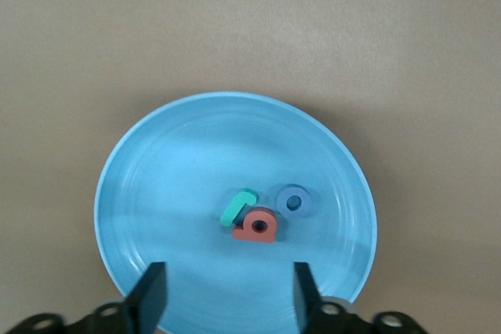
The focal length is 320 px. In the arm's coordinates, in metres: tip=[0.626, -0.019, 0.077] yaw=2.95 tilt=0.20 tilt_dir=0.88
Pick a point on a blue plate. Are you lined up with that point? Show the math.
Blue plate: pixel (164, 193)
Where the gripper would land: (245, 213)
Error right in the picture ≈ -0.062 m
Error up in the picture ≈ 0.013 m
Picture right, in the arm's axes = (cos(yaw), sin(yaw)) = (cos(2.95), sin(2.95)) = (-0.982, 0.190)
Picture up, in the arm's axes = (-sin(yaw), cos(yaw)) = (-0.190, -0.982)
Move = error right * picture right + error up * picture up = -0.062 * (-0.982, 0.190) + 0.013 * (-0.190, -0.982) = (0.058, -0.025) m
New position = tip + move = (0.626, -0.019) + (0.058, -0.025) = (0.684, -0.044) m
Length of the move = sqrt(0.058^2 + (-0.025)^2) = 0.063 m
Lined up (within 0.02 m)? 0.063 >= 0.02, so no
